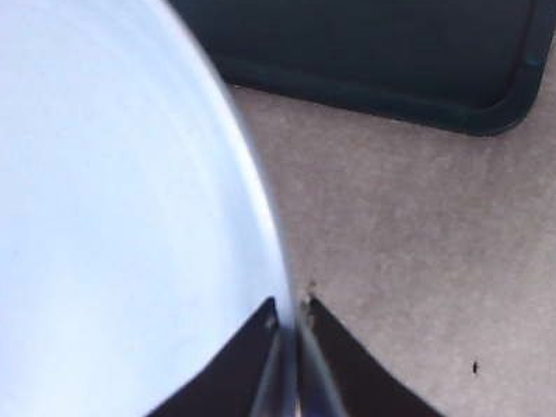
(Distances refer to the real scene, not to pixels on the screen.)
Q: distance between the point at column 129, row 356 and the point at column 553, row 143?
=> 8.9 inches
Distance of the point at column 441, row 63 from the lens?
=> 12.5 inches
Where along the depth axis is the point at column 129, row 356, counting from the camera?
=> 7.0 inches
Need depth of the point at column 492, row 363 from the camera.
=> 11.7 inches
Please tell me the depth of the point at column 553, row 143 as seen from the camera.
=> 11.9 inches
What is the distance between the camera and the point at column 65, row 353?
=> 7.4 inches
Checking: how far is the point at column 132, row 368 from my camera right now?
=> 7.0 inches
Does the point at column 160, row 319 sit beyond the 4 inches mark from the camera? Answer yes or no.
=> yes
